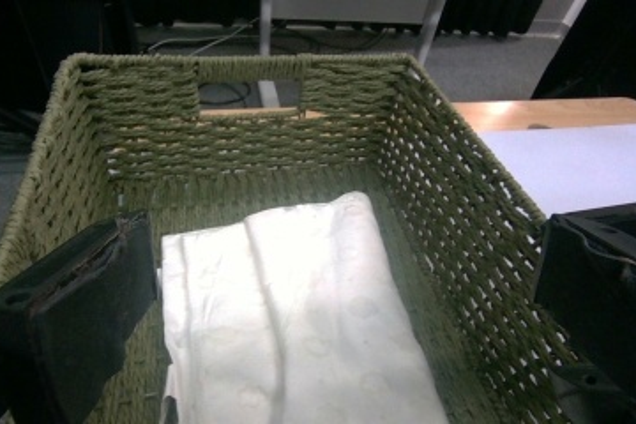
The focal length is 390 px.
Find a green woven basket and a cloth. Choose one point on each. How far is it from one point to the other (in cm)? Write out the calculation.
Green woven basket: pixel (133, 152), depth ≈ 31.7 cm
Cloth: pixel (294, 348), depth ≈ 23.4 cm
Difference across the image ≈ 19.0 cm
Depth difference = 31.7 - 23.4 = 8.3 cm
Distance = √(difference across the image² + depth difference²) = √(19.0² + 8.3²) = 20.7 cm
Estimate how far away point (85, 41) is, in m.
1.140
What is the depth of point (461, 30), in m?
2.287
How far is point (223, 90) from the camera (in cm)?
163.9
